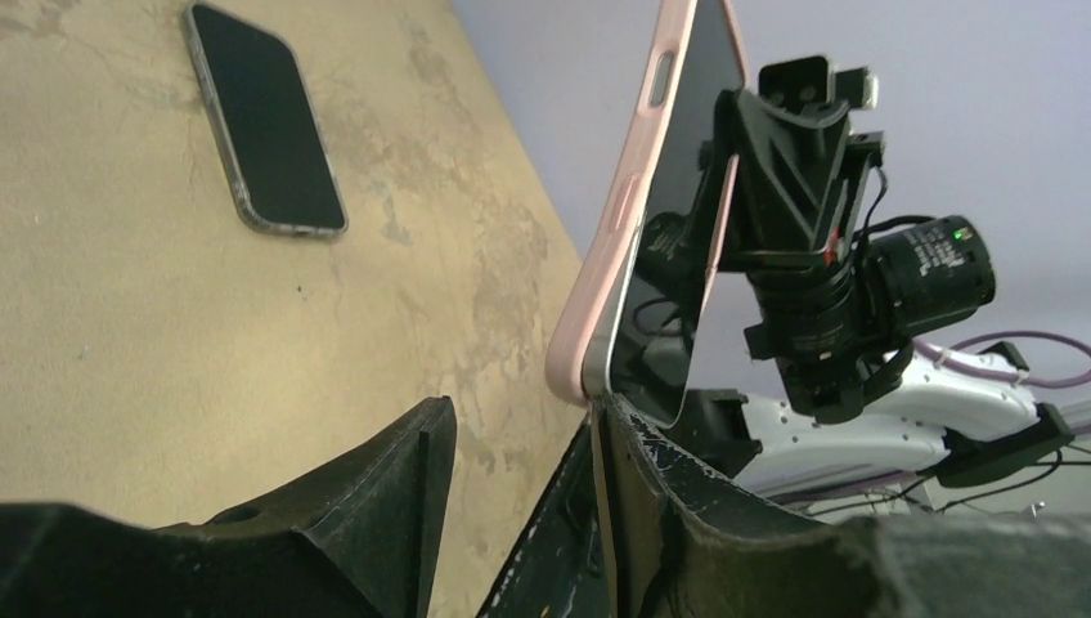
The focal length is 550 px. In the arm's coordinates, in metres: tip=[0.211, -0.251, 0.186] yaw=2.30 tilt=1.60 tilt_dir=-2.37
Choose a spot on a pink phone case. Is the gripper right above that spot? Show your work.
Pink phone case: at (623, 213)
Where the gripper would land: (173, 557)
Error right in the image: about -0.015 m (measured parallel to the ground, though from here the point appears right of the landing spot)
Error up in the image: about 0.037 m
Image right, in the arm's axes = (cos(yaw), sin(yaw)) = (cos(2.30), sin(2.30)) = (-0.666, 0.746)
Image up, in the arm's axes = (-sin(yaw), cos(yaw)) = (-0.746, -0.666)
Move = error right * image right + error up * image up = -0.015 * (-0.666, 0.746) + 0.037 * (-0.746, -0.666) = (-0.018, -0.036) m
Goal = tip + move = (0.211, -0.251) + (-0.018, -0.036) = (0.193, -0.287) m
Length of the move = sqrt((-0.018)^2 + (-0.036)^2) = 0.040 m
Lined up (within 0.02 m)? 0.040 >= 0.02, so no
